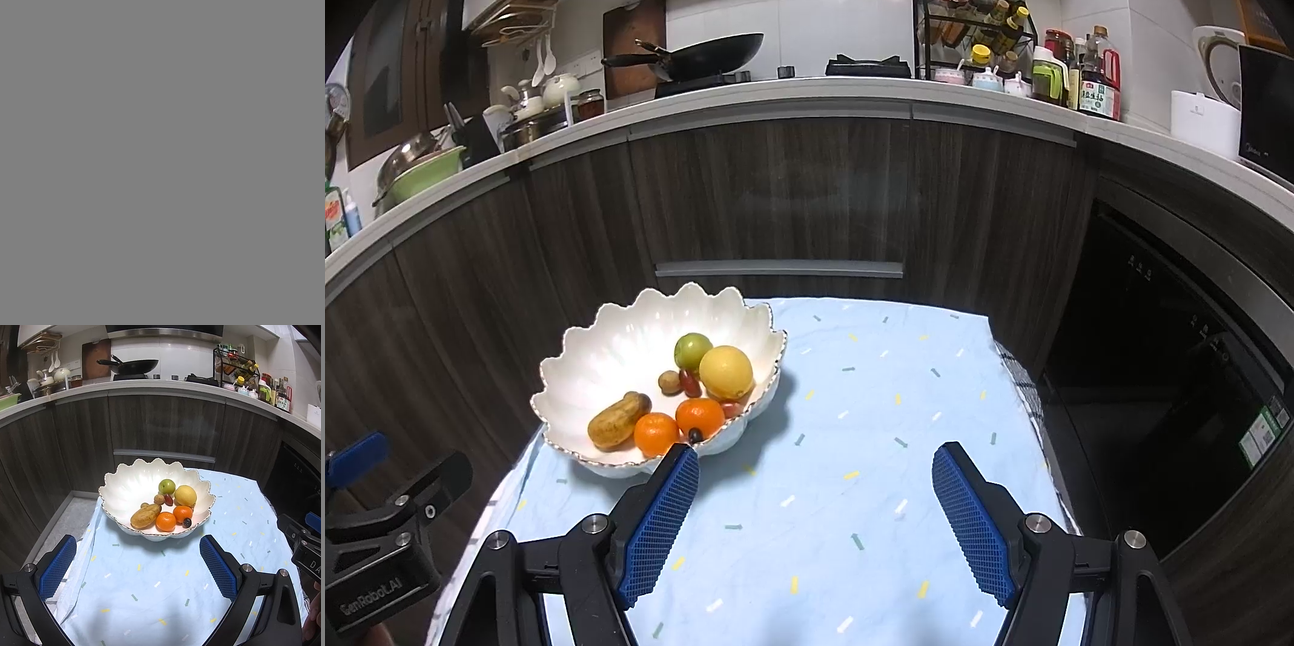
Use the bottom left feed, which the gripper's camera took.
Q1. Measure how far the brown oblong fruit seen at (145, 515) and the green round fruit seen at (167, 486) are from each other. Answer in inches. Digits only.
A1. 5

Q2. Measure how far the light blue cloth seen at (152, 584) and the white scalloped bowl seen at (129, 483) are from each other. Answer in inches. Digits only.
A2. 11

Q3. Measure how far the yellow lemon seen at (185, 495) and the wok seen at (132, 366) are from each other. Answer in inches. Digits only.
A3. 33

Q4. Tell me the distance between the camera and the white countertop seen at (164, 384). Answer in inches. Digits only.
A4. 22

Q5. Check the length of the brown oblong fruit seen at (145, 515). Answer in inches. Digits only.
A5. 3

